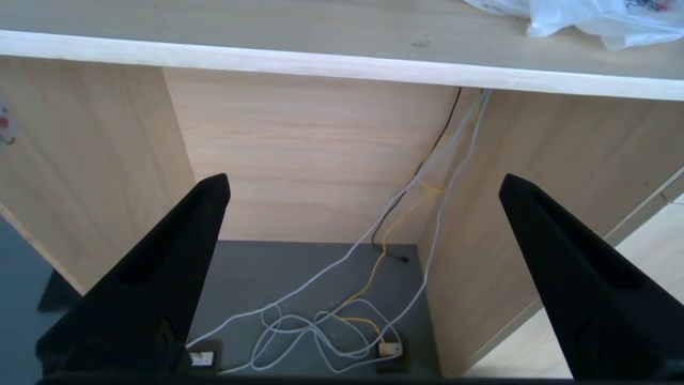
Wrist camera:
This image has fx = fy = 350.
**Along the viewing direction, how far away is the point at column 317, row 248?**
123.5cm.

**As seen in the photo, which lies farther from the camera: the point at column 222, row 348 or the point at column 522, row 122?**
The point at column 222, row 348.

**Tell me the distance between the point at column 328, row 74 and the point at column 642, row 217.**
43.9cm.

**Check if the point at column 260, row 327 is closer to camera than the point at column 642, row 217.**
No.

**Find the depth of the point at column 328, row 74.**
26.5cm.

**I want to know how far the point at column 347, row 326 is from the point at column 522, row 122.**
74.1cm.

